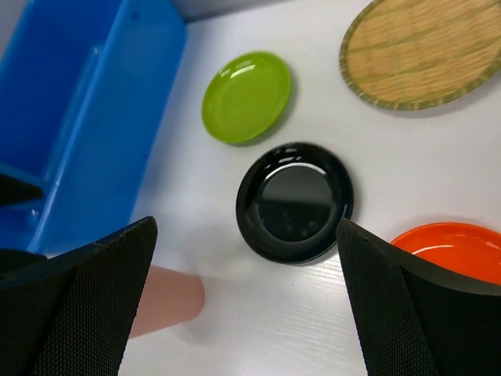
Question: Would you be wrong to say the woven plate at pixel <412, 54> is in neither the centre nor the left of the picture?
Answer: No

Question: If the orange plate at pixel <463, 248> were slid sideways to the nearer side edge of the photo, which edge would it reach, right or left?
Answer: Right

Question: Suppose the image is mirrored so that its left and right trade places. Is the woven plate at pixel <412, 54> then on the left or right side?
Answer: Left

